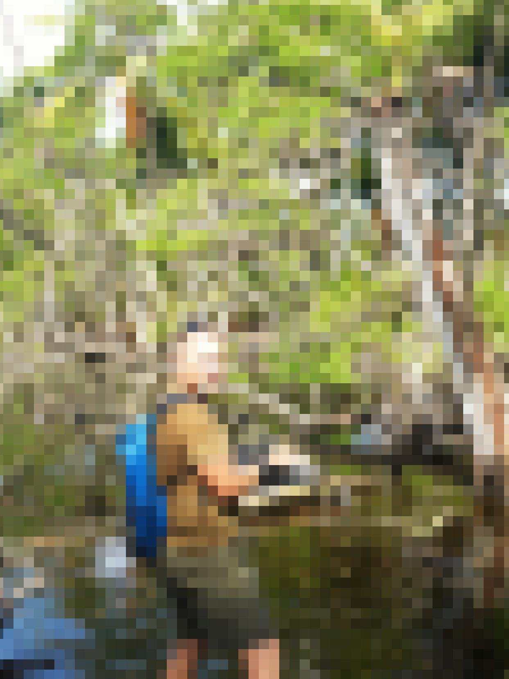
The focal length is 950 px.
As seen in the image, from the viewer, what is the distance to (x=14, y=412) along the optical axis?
19354 millimetres

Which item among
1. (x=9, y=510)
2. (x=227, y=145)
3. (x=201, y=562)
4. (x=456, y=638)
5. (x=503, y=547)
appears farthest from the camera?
(x=227, y=145)

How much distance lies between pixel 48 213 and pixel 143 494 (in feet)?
53.1

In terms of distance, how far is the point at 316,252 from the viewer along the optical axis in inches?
671

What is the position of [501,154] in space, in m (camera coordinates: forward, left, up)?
(17.26, -4.45, 3.32)

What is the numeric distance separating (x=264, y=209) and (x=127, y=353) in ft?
12.3

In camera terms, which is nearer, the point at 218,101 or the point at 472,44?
the point at 472,44

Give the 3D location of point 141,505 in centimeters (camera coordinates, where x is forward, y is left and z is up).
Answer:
(428, 51, -75)

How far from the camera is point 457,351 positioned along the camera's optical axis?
41.0 ft

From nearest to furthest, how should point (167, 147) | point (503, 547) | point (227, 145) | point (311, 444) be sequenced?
1. point (503, 547)
2. point (311, 444)
3. point (227, 145)
4. point (167, 147)

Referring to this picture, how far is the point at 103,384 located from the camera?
16.2 metres

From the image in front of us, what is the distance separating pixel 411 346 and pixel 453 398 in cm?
176

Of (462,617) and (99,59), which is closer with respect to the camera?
(462,617)

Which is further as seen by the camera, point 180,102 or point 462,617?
point 180,102

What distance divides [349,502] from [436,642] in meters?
5.51

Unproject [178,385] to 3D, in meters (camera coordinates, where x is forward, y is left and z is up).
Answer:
(4.32, 0.34, -0.21)

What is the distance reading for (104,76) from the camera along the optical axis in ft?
82.5

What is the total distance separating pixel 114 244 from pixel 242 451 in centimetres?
1457

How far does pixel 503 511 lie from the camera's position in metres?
10.8

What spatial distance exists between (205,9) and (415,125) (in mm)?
8392

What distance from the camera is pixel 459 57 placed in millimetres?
16239

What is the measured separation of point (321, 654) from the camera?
240 inches

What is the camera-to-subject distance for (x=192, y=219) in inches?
717
